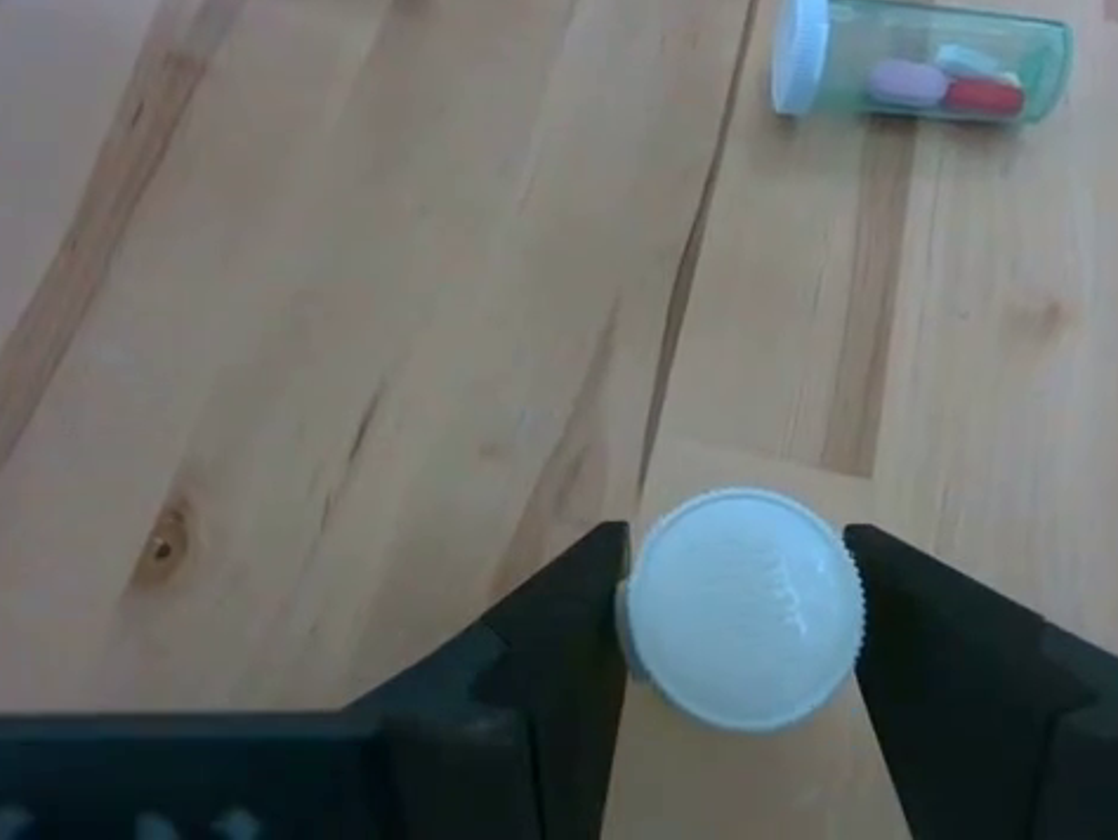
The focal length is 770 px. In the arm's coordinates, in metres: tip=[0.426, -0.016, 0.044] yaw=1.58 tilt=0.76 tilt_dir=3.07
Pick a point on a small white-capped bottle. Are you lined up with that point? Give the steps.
Small white-capped bottle: pixel (744, 609)
Spot straight below the gripper: (740, 555)
Gap right in the picture ≈ -0.004 m
Gap up in the picture ≈ -0.013 m
Picture right, in the arm's axes = (cos(yaw), sin(yaw)) = (cos(1.58), sin(1.58)) = (-0.009, 1.000)
Picture up, in the arm's axes = (-sin(yaw), cos(yaw)) = (-1.000, -0.009)
Move = gap right × picture right + gap up × picture up = -0.004 × (-0.009, 1.000) + (-0.013) × (-1.000, -0.009) = (0.013, -0.004) m
Goal = tip + move = (0.426, -0.016) + (0.013, -0.004) = (0.439, -0.020) m
Length of the move = √(0.013² + (-0.004)²) = 0.014 m
Lined up (within 0.02 m)? 0.014 < 0.02, so yes
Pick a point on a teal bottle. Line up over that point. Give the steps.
Teal bottle: pixel (923, 57)
Spot straight below the gripper: (740, 555)
Gap right in the picture ≈ 0.048 m
Gap up in the picture ≈ 0.118 m
Picture right, in the arm's axes = (cos(yaw), sin(yaw)) = (cos(1.58), sin(1.58)) = (-0.009, 1.000)
Picture up, in the arm's axes = (-sin(yaw), cos(yaw)) = (-1.000, -0.009)
Move = gap right × picture right + gap up × picture up = 0.048 × (-0.009, 1.000) + 0.118 × (-1.000, -0.009) = (-0.118, 0.047) m
Goal = tip + move = (0.426, -0.016) + (-0.118, 0.047) = (0.308, 0.031) m
Length of the move = √((-0.118)² + 0.047²) = 0.127 m
Lined up before the move (within 0.02 m)? 0.127 ≥ 0.02, so no
